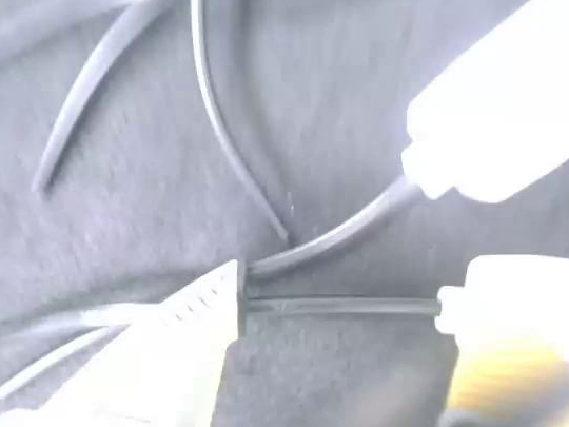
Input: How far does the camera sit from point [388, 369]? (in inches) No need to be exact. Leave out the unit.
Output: 6
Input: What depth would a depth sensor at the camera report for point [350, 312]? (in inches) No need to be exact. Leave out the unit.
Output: 5
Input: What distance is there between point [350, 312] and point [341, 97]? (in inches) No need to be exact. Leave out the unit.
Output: 2
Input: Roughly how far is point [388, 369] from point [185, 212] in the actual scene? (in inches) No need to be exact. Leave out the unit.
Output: 3
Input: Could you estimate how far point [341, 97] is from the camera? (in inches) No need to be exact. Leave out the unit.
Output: 5
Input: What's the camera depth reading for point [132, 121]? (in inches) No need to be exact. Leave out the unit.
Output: 5
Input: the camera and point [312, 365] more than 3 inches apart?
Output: yep
